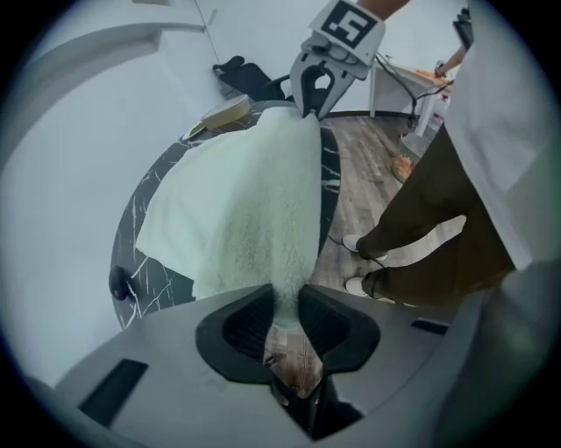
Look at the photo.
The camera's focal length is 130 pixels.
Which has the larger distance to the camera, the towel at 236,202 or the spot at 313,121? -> The spot at 313,121
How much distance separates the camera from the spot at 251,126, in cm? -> ~27.6 cm
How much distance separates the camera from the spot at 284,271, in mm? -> ~102 mm
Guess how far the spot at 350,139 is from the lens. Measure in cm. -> ~113.7 cm
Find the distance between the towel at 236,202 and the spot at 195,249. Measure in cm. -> ~8.4 cm
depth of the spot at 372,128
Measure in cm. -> ~114.4 cm
